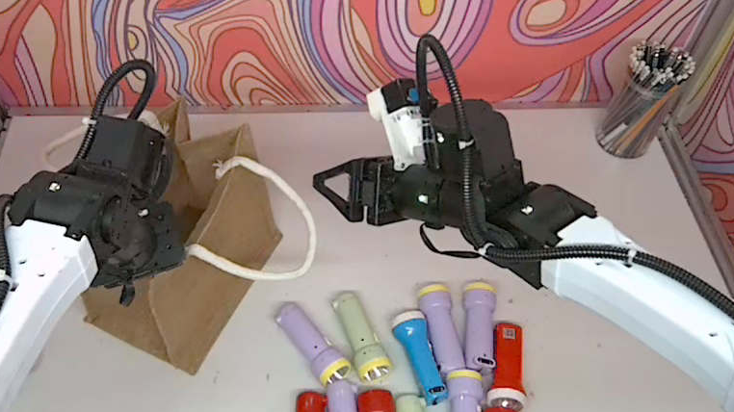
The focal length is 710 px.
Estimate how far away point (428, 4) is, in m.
1.120
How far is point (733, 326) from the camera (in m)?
0.487
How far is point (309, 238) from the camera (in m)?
0.840
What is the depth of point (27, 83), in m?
1.221
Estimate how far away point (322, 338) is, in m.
0.927
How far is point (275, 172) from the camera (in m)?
0.846
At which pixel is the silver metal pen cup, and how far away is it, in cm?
(627, 128), 112.1 cm
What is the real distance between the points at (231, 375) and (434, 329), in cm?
27.4
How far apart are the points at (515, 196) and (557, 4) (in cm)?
59.1
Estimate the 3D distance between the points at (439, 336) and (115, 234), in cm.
51.2
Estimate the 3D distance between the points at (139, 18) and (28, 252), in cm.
68.5
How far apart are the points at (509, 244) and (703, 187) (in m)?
0.767
